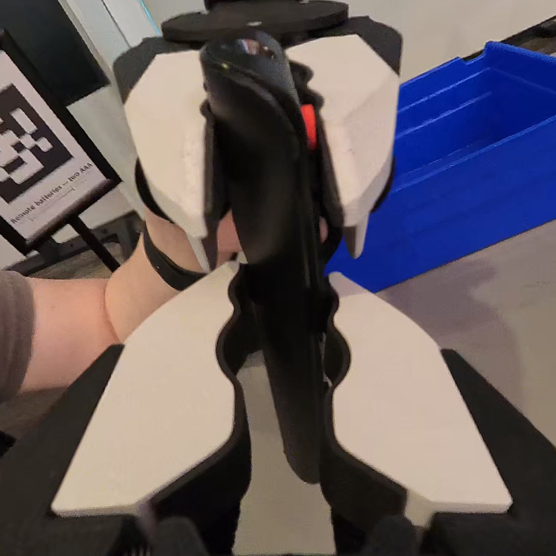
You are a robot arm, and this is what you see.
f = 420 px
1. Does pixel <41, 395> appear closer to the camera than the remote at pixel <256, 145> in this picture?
nope
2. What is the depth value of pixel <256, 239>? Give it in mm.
roughly 106 mm
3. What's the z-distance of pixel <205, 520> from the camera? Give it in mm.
roughly 72 mm
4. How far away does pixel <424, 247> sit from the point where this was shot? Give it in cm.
roughly 37.5 cm
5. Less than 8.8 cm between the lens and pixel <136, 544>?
yep
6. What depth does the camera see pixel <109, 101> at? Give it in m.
roughly 2.495 m
